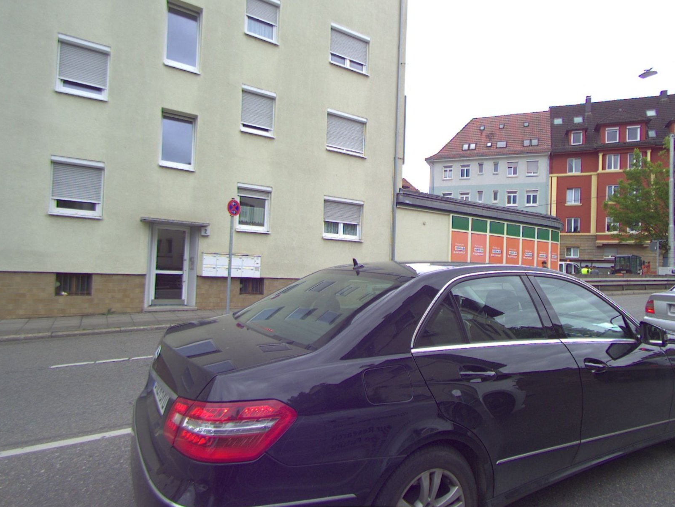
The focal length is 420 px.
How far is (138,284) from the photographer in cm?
1136

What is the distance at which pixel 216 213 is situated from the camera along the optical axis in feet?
40.6

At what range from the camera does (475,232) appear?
1797 cm

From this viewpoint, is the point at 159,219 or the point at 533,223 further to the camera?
the point at 533,223

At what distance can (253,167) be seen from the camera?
42.5 ft

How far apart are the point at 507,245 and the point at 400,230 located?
6385mm

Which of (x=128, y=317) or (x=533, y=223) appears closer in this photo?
(x=128, y=317)

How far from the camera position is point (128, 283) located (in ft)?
37.0

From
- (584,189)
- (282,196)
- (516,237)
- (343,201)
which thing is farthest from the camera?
(584,189)

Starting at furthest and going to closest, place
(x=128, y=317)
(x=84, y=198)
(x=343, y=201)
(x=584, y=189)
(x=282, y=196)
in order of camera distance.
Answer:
(x=584, y=189)
(x=343, y=201)
(x=282, y=196)
(x=84, y=198)
(x=128, y=317)

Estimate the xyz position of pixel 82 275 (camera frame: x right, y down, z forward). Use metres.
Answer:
(-6.46, 0.54, 10.87)

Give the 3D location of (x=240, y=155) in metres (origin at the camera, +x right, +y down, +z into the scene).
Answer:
(-2.92, -2.83, 12.75)

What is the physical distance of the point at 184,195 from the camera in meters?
11.9

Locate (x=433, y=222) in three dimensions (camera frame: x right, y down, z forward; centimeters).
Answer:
(395, -121, 1680)

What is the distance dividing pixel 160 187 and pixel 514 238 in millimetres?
15296

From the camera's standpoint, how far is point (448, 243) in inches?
674

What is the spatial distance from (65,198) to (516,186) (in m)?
47.7

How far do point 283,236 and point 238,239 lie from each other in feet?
4.89

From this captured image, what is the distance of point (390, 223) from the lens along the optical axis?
15623 mm

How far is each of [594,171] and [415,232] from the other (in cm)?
3912

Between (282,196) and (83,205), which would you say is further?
(282,196)

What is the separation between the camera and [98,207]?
11.0m

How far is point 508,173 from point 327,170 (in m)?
41.2
